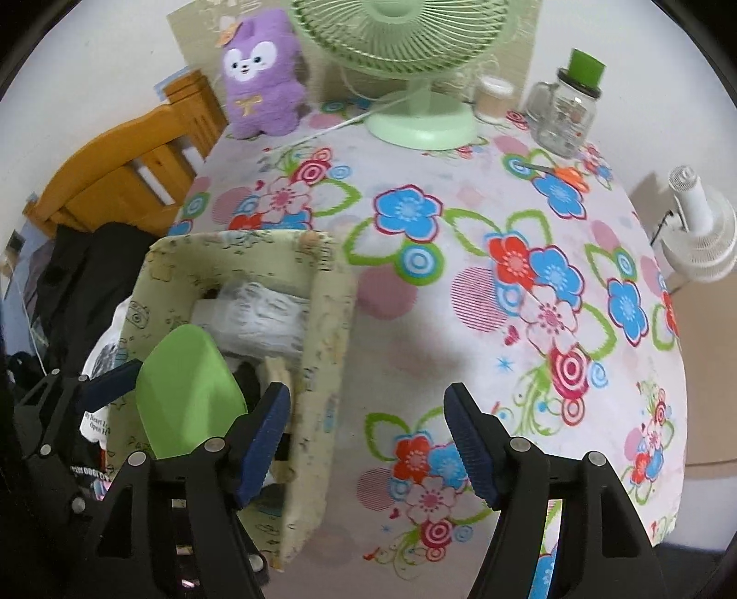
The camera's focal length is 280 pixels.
Operator: Is point <410, 190> in excess of 70 cm from the lens? (yes/no)
Robot: no
Operator: From this vantage point, how far off is point <476, 343>? (in centimetres) No need to be exact. Leave out the unit.
Robot: 23
Operator: Is point <305, 290> more than 47 cm from where the picture was taken? (yes/no)
Robot: no
Operator: Say the depth of point <248, 138>. (in centimetres) No need to be exact. Leave out the unit.
Robot: 38
Operator: Is the camera more than 10 cm away from point <472, 246>? (yes/no)
Robot: yes
